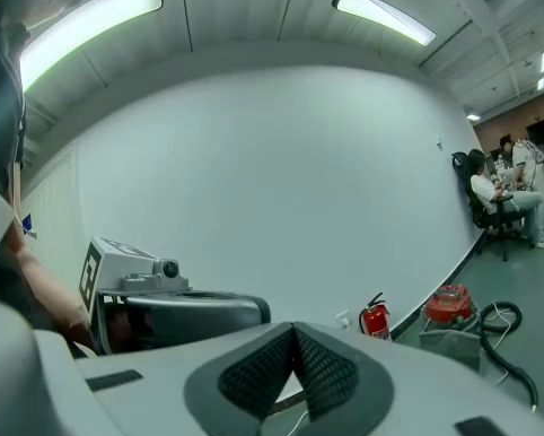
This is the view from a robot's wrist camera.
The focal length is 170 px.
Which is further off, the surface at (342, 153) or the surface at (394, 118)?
surface at (394, 118)
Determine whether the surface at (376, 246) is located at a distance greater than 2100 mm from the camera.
no
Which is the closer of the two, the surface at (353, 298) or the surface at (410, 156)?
surface at (353, 298)
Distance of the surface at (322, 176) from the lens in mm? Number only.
984
